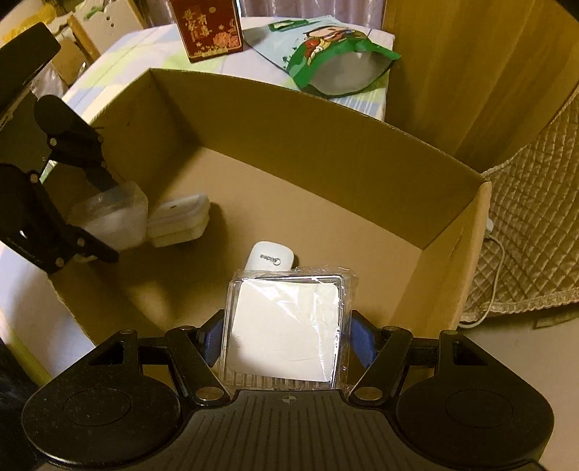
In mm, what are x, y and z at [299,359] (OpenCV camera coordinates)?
(5, 48, 114)

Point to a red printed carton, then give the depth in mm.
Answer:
[208,26], 330 mm

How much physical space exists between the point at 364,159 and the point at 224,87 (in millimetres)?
131

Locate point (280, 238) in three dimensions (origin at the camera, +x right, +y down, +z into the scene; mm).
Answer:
(-7, -12, 264)

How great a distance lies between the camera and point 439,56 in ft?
1.37

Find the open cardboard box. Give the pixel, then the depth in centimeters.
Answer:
[325, 152], 21.3 centimeters

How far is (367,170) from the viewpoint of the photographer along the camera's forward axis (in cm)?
20.4

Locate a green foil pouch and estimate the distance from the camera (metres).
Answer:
[336, 61], 0.283 metres

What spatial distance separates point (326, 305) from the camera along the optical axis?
0.12 metres

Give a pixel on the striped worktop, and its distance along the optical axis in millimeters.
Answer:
[119,65], 447 millimeters

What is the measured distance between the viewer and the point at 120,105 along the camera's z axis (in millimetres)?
208

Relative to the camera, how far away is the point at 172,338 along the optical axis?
8.5 centimetres

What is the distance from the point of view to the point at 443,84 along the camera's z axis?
1.587ft

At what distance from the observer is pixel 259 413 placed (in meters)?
0.05

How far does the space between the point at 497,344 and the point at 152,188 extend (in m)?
0.80

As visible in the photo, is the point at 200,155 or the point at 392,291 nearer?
the point at 392,291

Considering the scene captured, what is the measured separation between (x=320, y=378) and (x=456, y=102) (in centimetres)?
71.8

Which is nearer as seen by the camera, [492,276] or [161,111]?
[161,111]

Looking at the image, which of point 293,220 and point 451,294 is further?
point 293,220

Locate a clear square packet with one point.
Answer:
[285, 322]

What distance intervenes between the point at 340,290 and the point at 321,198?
166 mm

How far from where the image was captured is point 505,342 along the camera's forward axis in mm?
478
